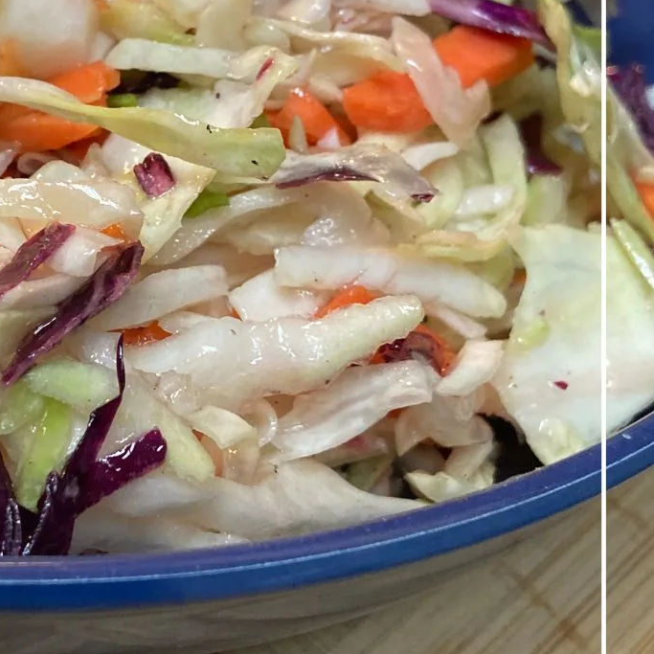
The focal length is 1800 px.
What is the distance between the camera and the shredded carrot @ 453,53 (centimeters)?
About 35.2 centimeters.
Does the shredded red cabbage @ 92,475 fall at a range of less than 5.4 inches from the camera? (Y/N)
N
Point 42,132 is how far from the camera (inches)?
Roughly 12.3 inches.
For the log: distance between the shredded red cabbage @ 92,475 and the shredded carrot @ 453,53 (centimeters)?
Straight line: 12.1 centimeters.
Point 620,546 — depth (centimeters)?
That's 32.8 centimeters.
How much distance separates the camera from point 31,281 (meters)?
Approximately 0.283 meters.
